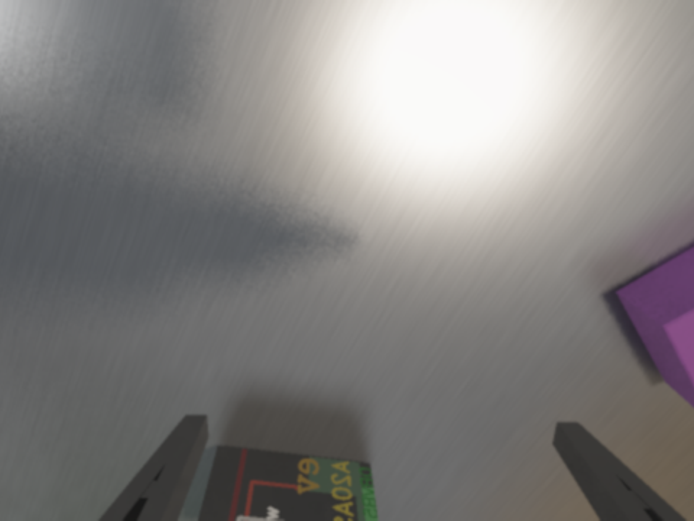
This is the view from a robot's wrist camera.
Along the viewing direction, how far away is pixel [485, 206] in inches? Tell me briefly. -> 7.9 in or so.
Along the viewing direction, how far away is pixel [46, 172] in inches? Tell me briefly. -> 7.2 in or so.
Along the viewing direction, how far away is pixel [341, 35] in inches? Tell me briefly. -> 6.8 in or so.
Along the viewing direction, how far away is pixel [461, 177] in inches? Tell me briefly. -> 7.7 in or so.
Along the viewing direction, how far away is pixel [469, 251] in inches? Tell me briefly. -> 8.2 in or so.
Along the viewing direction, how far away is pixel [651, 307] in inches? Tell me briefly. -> 8.0 in or so.
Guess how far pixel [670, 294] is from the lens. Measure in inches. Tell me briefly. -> The camera is 7.9 in from pixel [670, 294].
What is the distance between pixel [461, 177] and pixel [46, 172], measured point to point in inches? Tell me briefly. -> roughly 6.8 in
